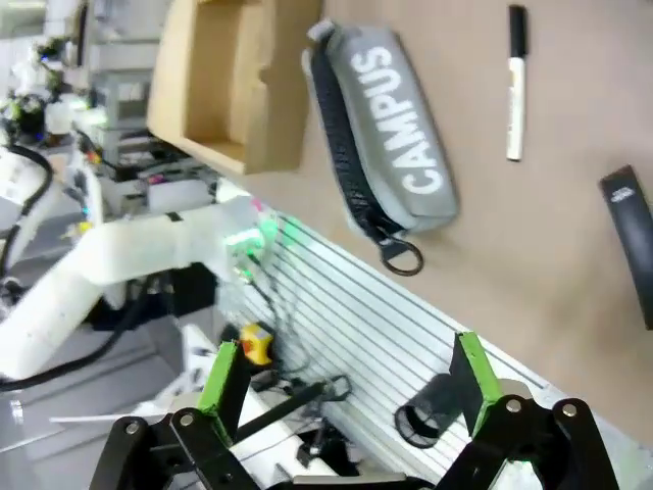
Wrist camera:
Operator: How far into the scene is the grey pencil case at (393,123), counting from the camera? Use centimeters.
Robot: 32.1
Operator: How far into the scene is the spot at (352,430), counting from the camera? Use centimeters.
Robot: 74.4
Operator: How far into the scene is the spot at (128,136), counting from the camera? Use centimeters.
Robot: 199.3
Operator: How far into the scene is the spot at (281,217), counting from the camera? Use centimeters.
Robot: 74.6
